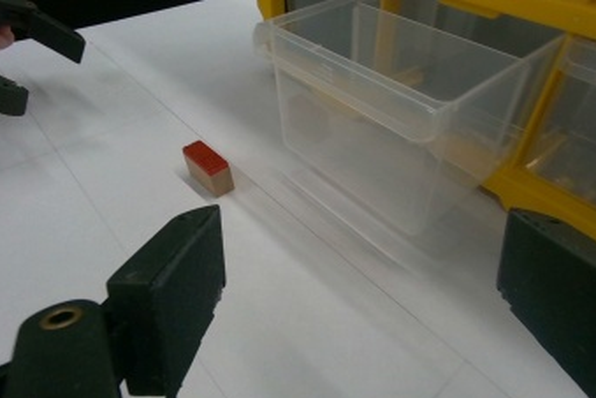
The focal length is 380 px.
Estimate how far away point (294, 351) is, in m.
0.184
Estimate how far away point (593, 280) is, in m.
0.070
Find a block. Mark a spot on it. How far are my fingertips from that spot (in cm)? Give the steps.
Where the fingertips would meet: pixel (356, 233), depth ~ 11.2 cm
Block: pixel (208, 168), depth ~ 24.3 cm
Forward = object depth - fingertip depth = 24.3 - 11.2 = 13.1 cm
Right of the fingertips ~ -8.4 cm
Down from the fingertips ~ -3.4 cm
Total distance = sqrt(forward**2 + right**2 + down**2) = sqrt(13.1**2 + (-8.4)**2 + (-3.4)**2) = 15.9 cm
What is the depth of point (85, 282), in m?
0.210
